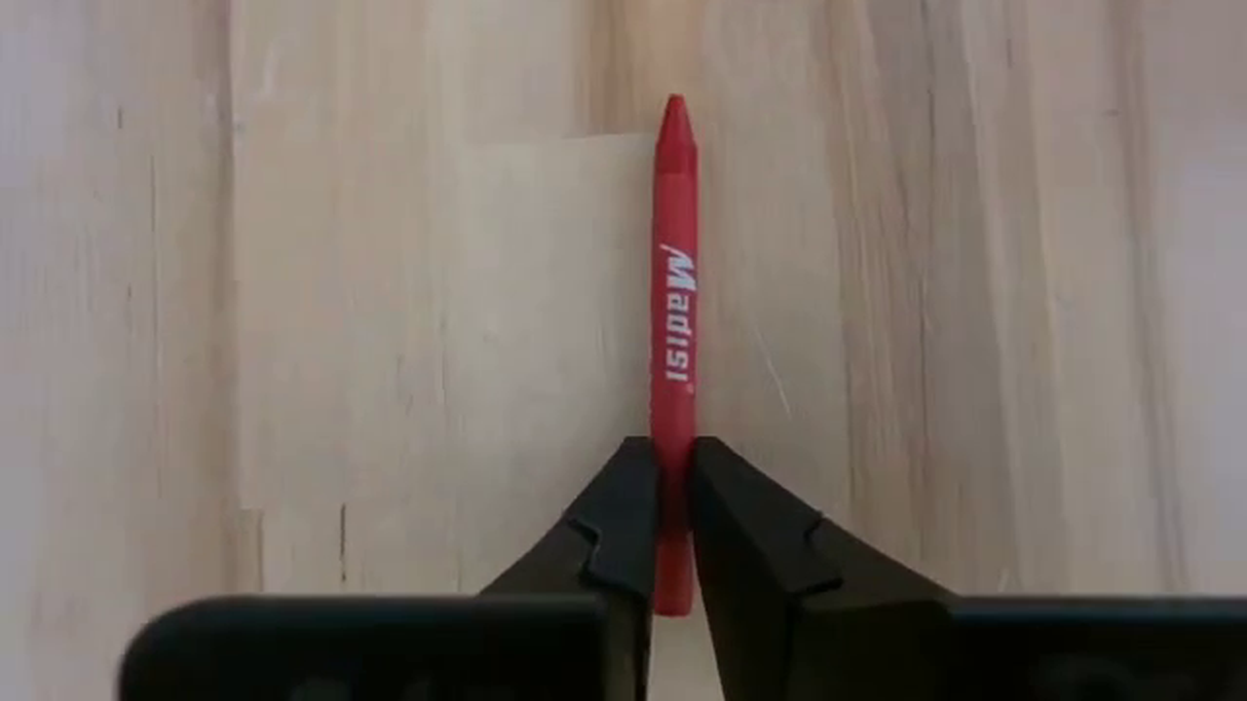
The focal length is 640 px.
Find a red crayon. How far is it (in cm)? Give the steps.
Pixel: (673, 275)
Edge pixels: (674, 96), (674, 614)
Span in pixels = 614 - 96 = 518 px
True span ≈ 8.4 cm
Depth = focal length × true span / span in pixels = 640 × 8.4 / 518 = 10.4 cm
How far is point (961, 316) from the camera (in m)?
0.103
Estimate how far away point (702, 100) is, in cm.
10.9
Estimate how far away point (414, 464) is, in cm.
11.1
